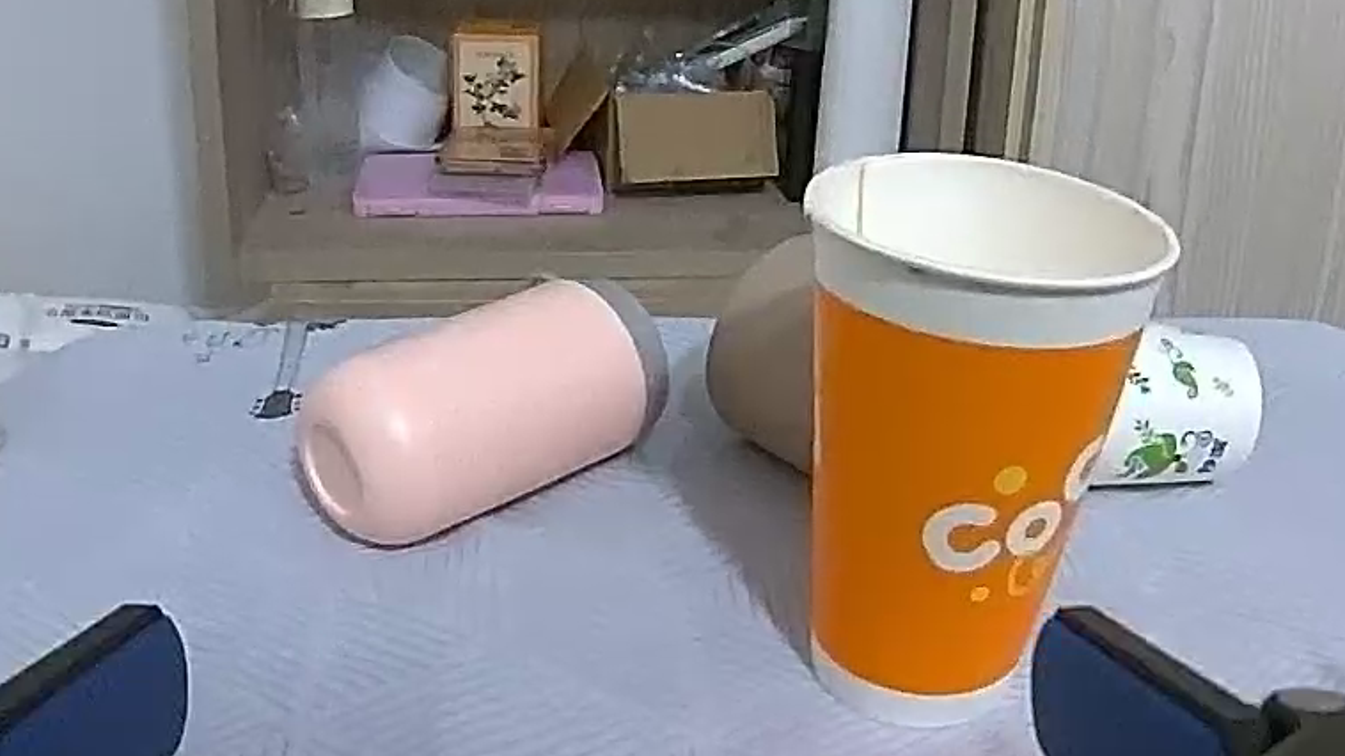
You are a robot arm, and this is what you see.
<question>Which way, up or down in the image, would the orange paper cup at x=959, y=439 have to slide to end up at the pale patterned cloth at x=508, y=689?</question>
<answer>down</answer>
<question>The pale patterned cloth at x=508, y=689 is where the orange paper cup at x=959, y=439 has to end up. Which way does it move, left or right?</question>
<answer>left</answer>
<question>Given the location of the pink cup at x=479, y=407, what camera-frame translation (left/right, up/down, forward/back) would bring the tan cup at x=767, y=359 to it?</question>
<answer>left by 91 mm, down by 13 mm, back by 27 mm</answer>
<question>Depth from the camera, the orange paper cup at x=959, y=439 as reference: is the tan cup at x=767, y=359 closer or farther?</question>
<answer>farther</answer>
